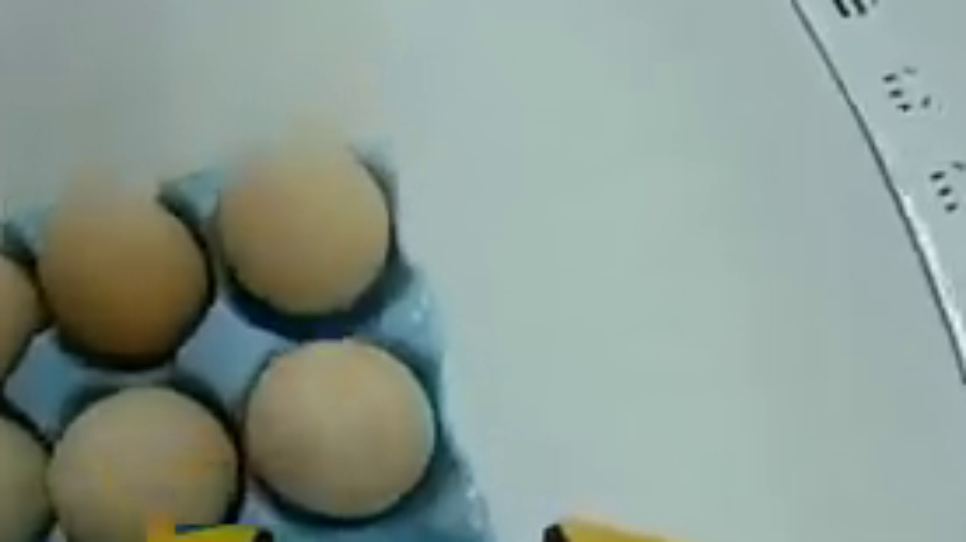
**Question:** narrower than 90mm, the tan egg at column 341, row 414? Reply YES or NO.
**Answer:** YES

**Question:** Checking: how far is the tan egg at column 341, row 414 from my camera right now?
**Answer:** 145mm

